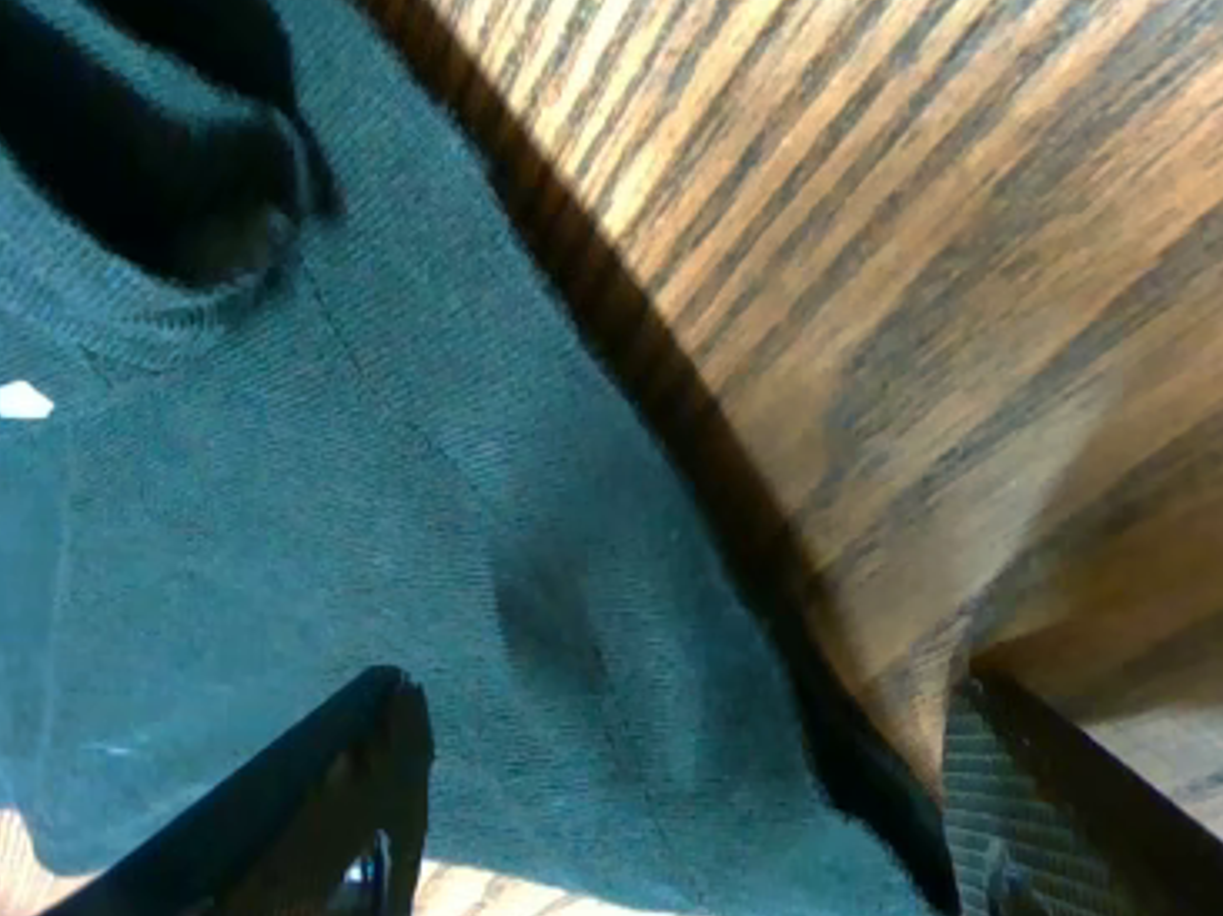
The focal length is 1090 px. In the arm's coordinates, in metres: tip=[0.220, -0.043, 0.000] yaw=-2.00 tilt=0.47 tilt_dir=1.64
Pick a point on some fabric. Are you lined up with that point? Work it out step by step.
Fabric: pixel (38, 152)
Spot straight below the gripper: (708, 678)
Offset right in the image ≈ -0.056 m
Offset up in the image ≈ 0.045 m
Image right, in the arm's axes = (cos(yaw), sin(yaw)) = (cos(-2.00), sin(-2.00)) = (-0.416, -0.909)
Image up, in the arm's axes = (-sin(yaw), cos(yaw)) = (0.909, -0.416)
Move = offset right * image right + offset up * image up = -0.056 * (-0.416, -0.909) + 0.045 * (0.909, -0.416) = (0.064, 0.032) m
New position = tip + move = (0.220, -0.043) + (0.064, 0.032) = (0.284, -0.011) m
Distance to move = sqrt(0.064^2 + 0.032^2) = 0.072 m
Lined up (within 0.02 m)? 0.072 >= 0.02, so no
